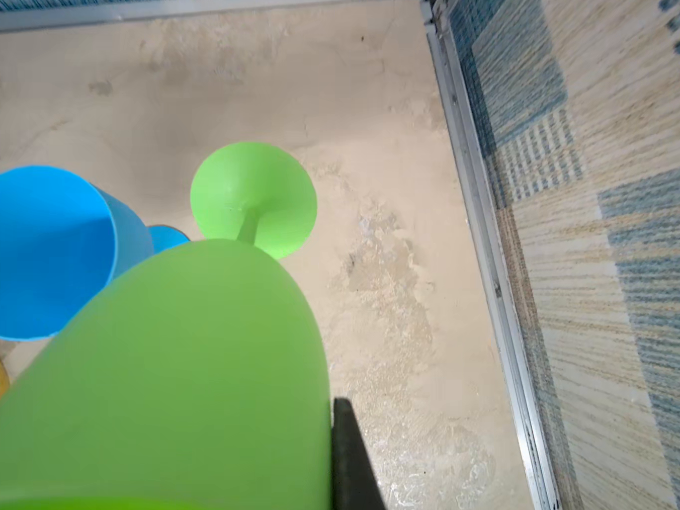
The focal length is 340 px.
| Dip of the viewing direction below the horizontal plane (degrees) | 80° |
